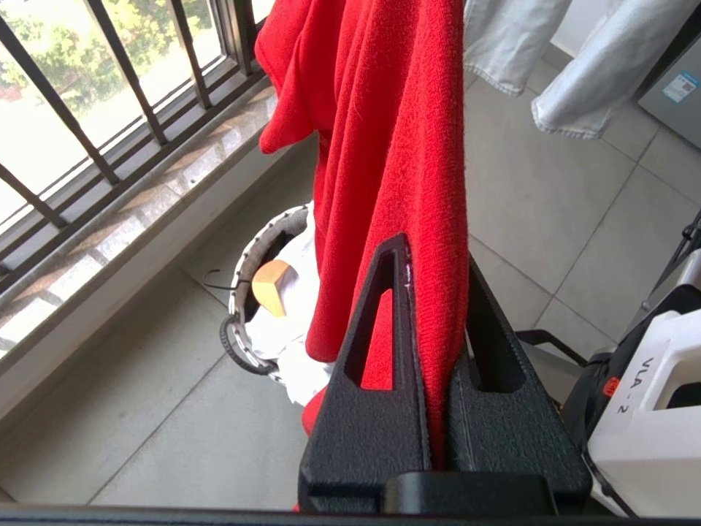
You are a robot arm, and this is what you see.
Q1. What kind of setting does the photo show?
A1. It is an indoor space with a grey tiled floor beside a barred window.

Q2. Distance of the tiled floor at pixel (x=553, y=220) from the lens? Round it.
A2. 1.5 m.

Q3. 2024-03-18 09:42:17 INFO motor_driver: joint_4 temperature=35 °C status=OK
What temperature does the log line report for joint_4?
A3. 35 °C

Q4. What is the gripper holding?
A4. A piece of red fabric

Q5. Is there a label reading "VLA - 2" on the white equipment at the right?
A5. Yes, there is

